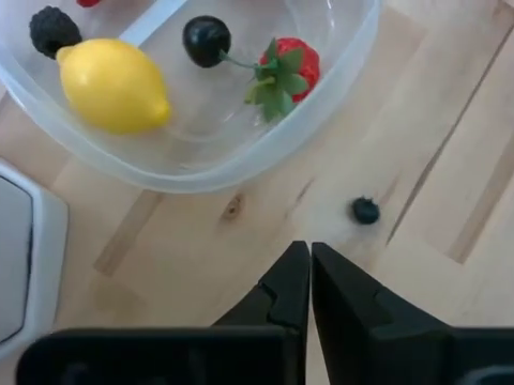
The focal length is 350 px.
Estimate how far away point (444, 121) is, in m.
0.230
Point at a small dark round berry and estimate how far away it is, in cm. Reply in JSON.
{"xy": [366, 218], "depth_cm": 21.1}
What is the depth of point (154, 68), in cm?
19.1
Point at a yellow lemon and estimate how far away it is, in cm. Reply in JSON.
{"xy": [111, 78], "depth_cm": 18.0}
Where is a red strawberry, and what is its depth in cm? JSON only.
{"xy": [288, 43], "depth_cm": 19.5}
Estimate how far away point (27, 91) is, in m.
0.194
